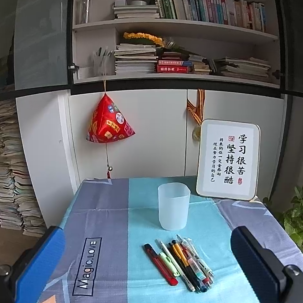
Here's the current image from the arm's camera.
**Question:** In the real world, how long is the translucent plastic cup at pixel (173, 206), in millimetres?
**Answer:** I make the translucent plastic cup at pixel (173, 206) about 119 mm.

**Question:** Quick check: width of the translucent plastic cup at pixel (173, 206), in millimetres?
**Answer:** It's about 70 mm across.

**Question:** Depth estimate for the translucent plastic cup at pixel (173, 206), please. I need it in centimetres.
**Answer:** Close to 43.5 cm.

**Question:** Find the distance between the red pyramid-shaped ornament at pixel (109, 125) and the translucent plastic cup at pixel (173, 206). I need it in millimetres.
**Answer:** Straight line: 424 mm.

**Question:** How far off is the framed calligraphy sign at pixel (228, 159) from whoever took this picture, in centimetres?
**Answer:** Its depth is about 57.6 cm.

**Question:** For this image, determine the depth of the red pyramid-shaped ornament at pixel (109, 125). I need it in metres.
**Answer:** I'd estimate 0.712 m.

